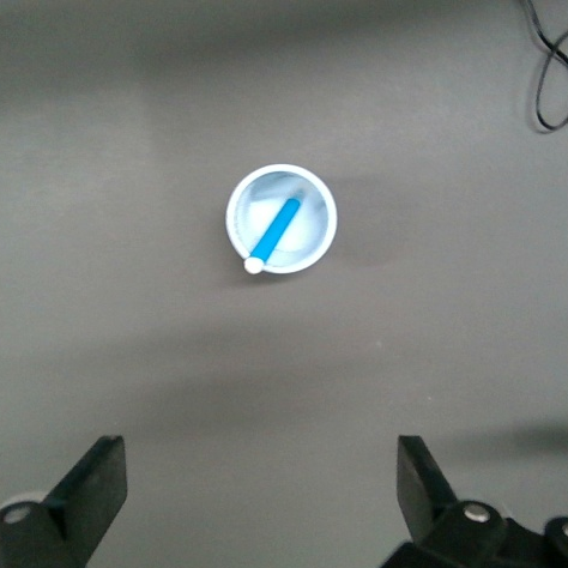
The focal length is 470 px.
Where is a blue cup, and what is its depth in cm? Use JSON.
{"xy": [314, 222], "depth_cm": 47.5}
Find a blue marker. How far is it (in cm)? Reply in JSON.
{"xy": [273, 235], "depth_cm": 43.9}
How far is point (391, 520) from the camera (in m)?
0.556
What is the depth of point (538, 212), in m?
0.474
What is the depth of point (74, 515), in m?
0.117
